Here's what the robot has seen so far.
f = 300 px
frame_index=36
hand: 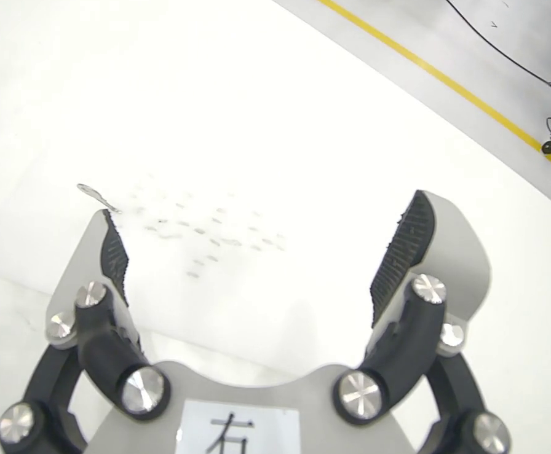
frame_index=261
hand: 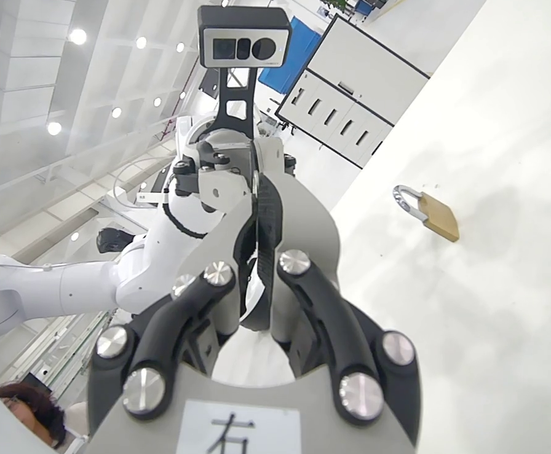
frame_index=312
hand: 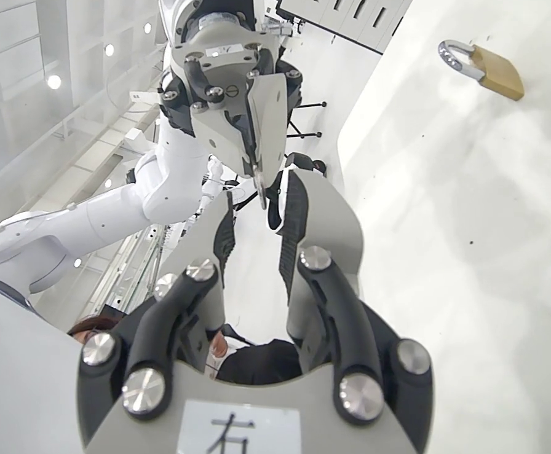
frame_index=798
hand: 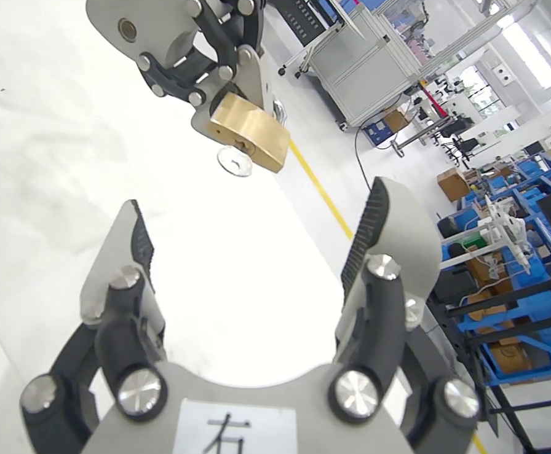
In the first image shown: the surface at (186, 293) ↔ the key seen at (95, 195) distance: 106 mm
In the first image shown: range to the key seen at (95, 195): 214 mm
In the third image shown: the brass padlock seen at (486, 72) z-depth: 203 mm
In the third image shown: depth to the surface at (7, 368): 320 mm
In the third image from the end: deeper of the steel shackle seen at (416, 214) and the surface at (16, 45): the surface at (16, 45)
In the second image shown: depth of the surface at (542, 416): 160 mm
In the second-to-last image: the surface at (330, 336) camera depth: 73 mm
